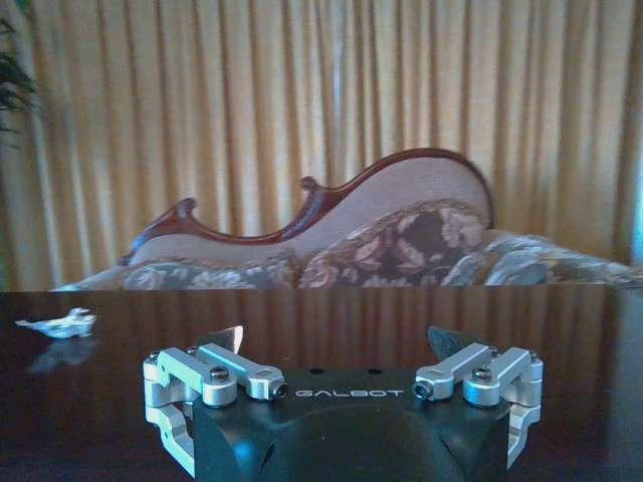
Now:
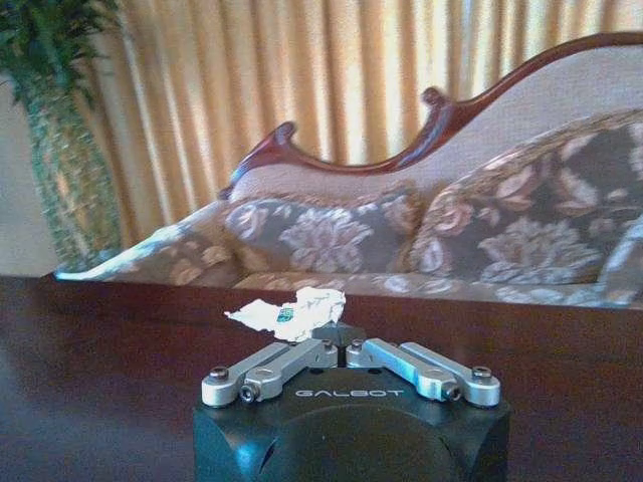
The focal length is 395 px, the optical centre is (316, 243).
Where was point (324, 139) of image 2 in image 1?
[221, 215]
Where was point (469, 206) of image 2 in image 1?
[335, 267]
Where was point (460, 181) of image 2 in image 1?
[329, 248]
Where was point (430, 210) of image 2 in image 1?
[306, 271]
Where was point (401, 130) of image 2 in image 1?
[287, 210]
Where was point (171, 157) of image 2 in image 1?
[70, 227]
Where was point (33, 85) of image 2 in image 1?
out of view
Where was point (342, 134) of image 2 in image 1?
[239, 212]
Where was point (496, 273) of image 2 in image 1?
hidden
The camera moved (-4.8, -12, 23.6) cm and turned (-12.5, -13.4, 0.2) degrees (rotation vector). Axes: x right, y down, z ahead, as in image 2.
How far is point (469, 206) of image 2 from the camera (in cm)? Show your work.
Same point in image 1: (335, 267)
Lens distortion: small
Without the rotation = (335, 267) rotated by (12.5, 13.4, -0.2) degrees = (431, 179)
Shift in x = 431 - 469 = -38 px
Pixels from centre = 431 - 316 = 115 px
Depth = (focal length * move right - pixels from centre * move ahead) / shift = (395 * (-4.8) - 115 * 23.6) / (-38) = (-1896 - 2714) / (-38) = -4610 / (-38) = 121.3 cm
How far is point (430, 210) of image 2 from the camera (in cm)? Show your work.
Same point in image 1: (306, 271)
Lens distortion: small
Without the rotation = (306, 271) rotated by (12.5, 13.4, -0.2) degrees = (400, 183)
Shift in x = 400 - 430 = -30 px
Pixels from centre = 400 - 316 = 84 px
Depth = (focal length * move right - pixels from centre * move ahead) / shift = (395 * (-4.8) - 84 * 23.6) / (-30) = (-1896 - 1982.4) / (-30) = -3878.4 / (-30) = 129.3 cm
